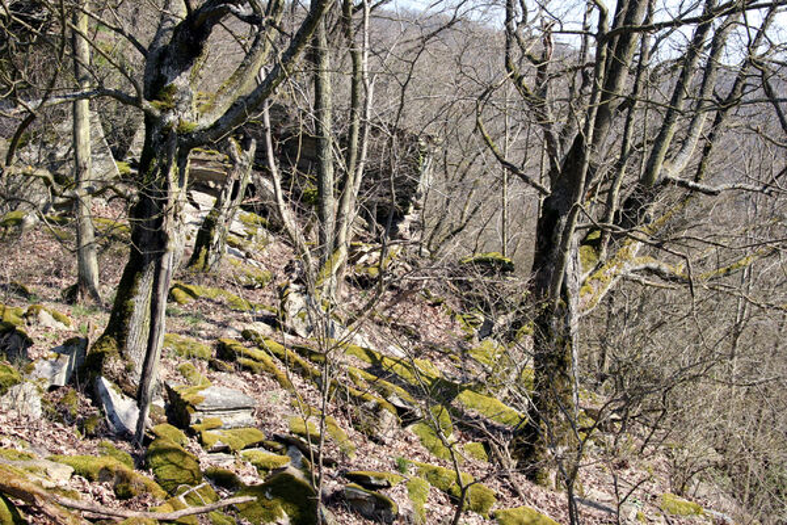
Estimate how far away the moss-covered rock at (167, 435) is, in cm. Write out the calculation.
Edge pixels: (150, 428), (188, 439)
True size ≈ 39.1 cm
Apparent size = √((188 − 150)² + (439 − 428)²) = 40 px
Focal length ≈ 630 px
Distance = focal length × true size / apparent size = 630 × 39.1 / 40 = 615.8 cm
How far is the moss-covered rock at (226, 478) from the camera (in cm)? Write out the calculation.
Edge pixels: (204, 471), (244, 486)
True size ≈ 39.4 cm
Apparent size = √((244 − 204)² + (486 − 471)²) = 43 px
Distance = focal length × true size / apparent size = 630 × 39.4 / 43 = 577.3 cm
